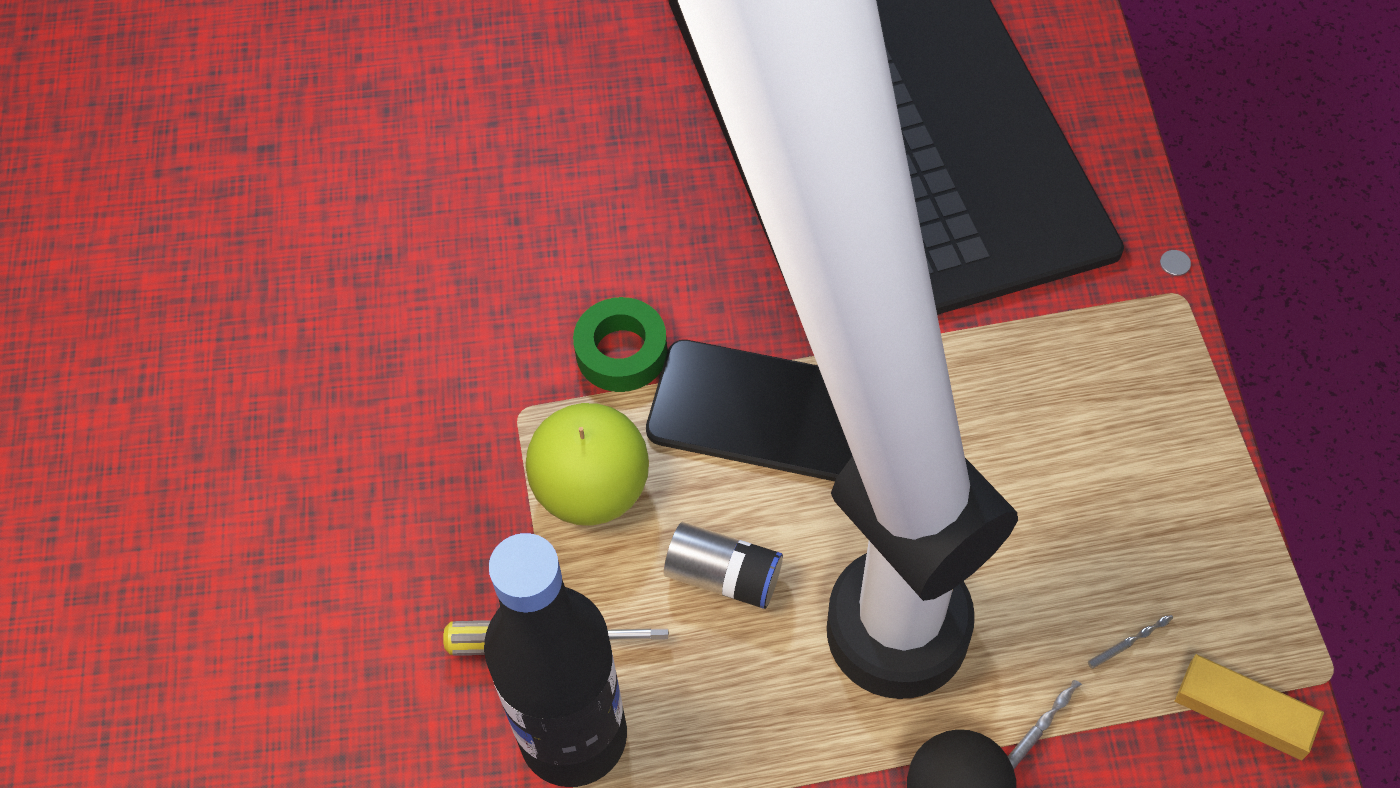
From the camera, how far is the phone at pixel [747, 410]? 1.004 m
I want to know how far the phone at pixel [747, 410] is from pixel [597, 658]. 0.260 m
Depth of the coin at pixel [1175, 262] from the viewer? 1.058 m
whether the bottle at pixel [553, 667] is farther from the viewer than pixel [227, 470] no
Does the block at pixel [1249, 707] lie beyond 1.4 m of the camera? no
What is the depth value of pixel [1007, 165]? 1.086 m
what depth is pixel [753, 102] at 0.414 m
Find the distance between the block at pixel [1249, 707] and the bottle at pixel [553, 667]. 0.389 m
